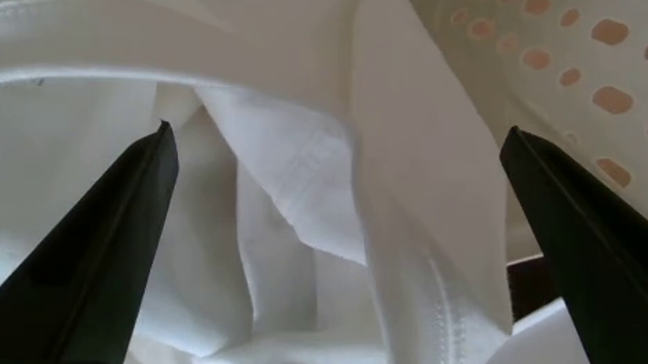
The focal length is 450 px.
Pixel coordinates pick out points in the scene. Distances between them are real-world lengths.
range pixel (200,305) to pixel (559,40)	0.291 metres
pixel (559,40) distance from lens	0.308 metres
pixel (498,43) vs pixel (519,361) nearer	Pixel (498,43)
pixel (200,305) camera distance	0.160 metres
